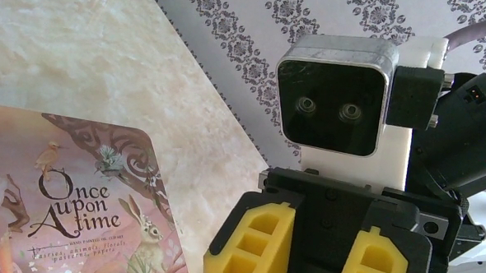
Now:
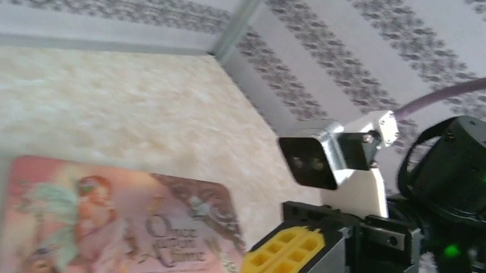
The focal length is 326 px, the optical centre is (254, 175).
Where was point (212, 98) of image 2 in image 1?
[126, 16]
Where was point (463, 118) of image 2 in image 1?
moved
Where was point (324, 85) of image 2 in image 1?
[260, 18]
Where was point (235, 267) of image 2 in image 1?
[157, 231]
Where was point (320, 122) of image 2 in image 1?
moved
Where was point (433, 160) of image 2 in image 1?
moved
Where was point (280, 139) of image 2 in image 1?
moved
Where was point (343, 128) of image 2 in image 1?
moved
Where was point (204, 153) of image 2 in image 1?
[117, 86]
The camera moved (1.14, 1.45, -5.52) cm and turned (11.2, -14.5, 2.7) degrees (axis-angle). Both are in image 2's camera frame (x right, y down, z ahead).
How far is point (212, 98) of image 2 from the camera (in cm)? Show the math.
In image 1: (126, 16)
Lens distortion: small
With the camera's turn undone = (126, 16) rotated by (-11.2, 14.5, -2.7) degrees = (215, 100)
Parallax in x = 215 - 212 = 3 px, too small to triangulate
Depth by eye: about 71.8 cm
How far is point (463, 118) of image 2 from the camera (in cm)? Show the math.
In image 1: it moved, so can't triangulate
Depth by eye: about 23.0 cm
